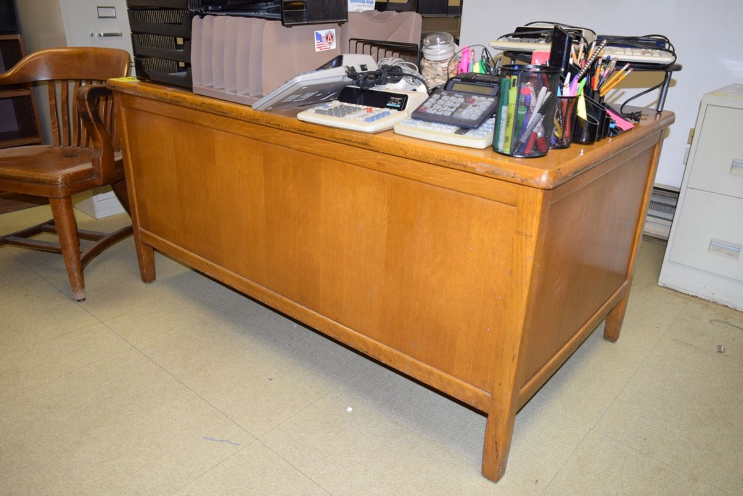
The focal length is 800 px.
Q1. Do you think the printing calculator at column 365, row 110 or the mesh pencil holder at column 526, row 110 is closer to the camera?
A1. mesh pencil holder

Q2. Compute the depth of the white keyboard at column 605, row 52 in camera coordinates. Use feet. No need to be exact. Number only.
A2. 6

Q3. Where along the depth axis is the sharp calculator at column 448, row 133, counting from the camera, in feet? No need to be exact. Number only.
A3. 5

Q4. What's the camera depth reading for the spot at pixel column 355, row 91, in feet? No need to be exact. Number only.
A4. 6

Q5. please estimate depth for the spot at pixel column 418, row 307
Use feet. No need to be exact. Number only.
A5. 6

